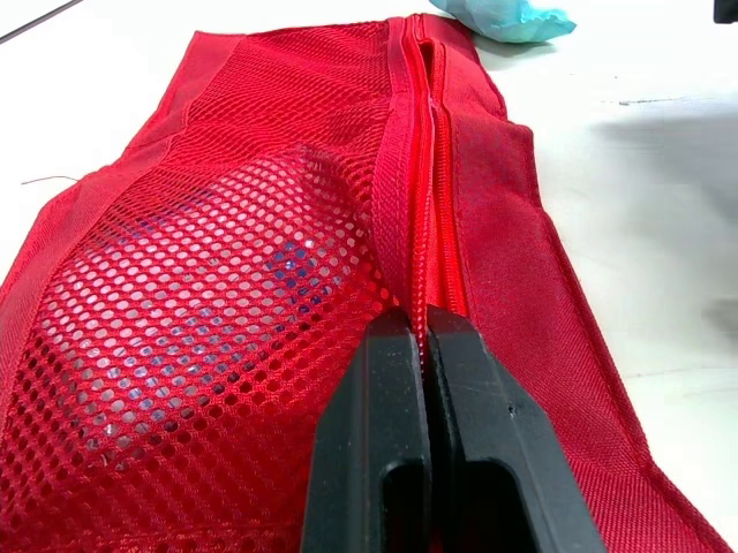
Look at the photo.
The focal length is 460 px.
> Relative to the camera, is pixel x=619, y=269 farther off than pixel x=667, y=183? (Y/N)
N.
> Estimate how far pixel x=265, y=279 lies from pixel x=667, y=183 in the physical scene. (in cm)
15.2 cm.
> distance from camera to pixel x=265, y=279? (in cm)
11.5 cm.
